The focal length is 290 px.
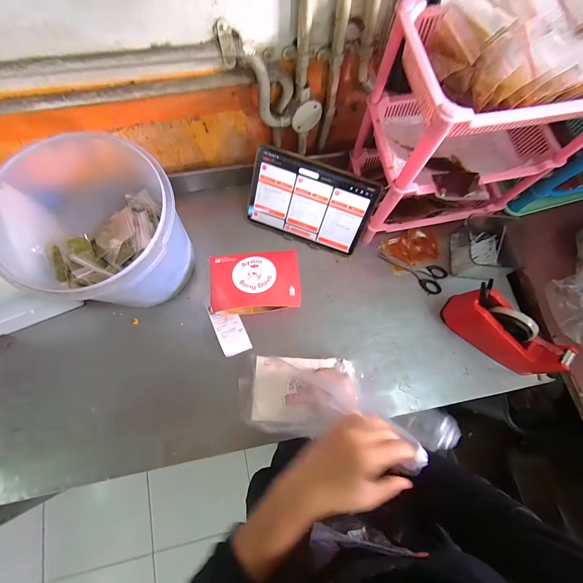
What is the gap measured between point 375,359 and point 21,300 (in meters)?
0.656

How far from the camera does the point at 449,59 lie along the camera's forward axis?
0.379 meters

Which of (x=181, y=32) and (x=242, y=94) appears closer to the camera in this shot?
(x=181, y=32)

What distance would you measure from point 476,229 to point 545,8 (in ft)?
1.298

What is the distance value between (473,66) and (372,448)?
482 mm

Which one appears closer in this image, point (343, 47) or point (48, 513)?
point (343, 47)

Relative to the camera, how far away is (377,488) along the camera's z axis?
28.6 cm

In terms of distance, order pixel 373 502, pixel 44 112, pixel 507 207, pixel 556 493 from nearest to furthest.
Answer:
pixel 373 502 → pixel 44 112 → pixel 507 207 → pixel 556 493

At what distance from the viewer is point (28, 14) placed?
13.94 inches

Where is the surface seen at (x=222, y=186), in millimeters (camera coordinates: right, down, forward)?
(-163, -248, 676)

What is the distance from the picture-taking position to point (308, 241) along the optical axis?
65.1 cm

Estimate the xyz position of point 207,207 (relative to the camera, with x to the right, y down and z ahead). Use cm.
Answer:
(-19.5, -19.6, 66.5)

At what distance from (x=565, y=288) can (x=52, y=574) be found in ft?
6.504

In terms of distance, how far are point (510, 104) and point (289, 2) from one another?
332 millimetres

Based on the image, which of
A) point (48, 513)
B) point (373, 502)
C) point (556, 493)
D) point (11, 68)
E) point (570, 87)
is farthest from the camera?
point (48, 513)

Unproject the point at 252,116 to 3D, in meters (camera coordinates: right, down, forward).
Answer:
(-0.079, -0.350, 0.572)

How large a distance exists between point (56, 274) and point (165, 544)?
124.3 centimetres

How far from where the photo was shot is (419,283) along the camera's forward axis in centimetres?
63.5

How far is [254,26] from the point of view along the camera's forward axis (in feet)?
1.386

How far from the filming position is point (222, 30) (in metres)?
0.411

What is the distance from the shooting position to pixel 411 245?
25.55 inches

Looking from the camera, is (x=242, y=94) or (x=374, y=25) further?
(x=242, y=94)

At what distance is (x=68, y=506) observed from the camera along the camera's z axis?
1.252m
